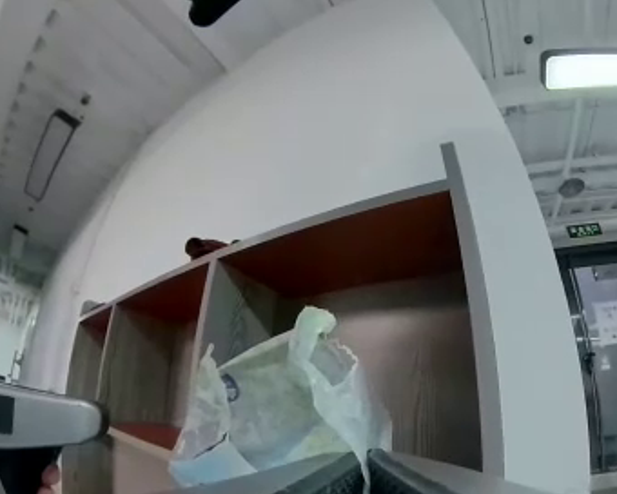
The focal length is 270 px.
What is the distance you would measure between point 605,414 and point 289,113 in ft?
10.891

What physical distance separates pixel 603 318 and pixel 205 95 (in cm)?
391.1

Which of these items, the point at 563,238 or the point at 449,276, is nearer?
the point at 449,276

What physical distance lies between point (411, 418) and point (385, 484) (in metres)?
0.195

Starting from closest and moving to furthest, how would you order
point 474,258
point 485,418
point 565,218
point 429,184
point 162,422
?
point 485,418
point 474,258
point 429,184
point 162,422
point 565,218

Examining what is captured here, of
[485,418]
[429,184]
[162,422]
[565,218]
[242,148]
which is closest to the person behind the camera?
[485,418]

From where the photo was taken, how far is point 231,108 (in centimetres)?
115.8

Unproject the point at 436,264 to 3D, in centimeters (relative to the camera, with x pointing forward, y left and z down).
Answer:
(27.4, -13.6, 1.5)

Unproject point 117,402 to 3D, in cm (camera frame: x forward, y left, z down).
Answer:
(41.8, 36.6, 25.8)

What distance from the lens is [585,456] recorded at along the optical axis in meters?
0.115

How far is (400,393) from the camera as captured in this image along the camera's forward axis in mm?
250

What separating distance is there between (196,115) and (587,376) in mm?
3713

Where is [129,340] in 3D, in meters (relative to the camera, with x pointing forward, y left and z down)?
(0.476, 0.347, 0.159)

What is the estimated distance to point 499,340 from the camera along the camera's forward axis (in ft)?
0.711

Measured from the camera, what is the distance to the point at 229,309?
30.5 centimetres

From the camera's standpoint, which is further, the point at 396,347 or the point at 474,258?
the point at 396,347

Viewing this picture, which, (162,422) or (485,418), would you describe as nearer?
(485,418)

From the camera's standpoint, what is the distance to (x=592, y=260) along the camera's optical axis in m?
2.081

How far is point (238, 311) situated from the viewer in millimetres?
316

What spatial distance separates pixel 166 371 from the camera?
508mm

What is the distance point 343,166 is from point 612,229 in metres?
3.473

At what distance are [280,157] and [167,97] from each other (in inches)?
78.00

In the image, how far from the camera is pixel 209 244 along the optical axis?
33.8 centimetres
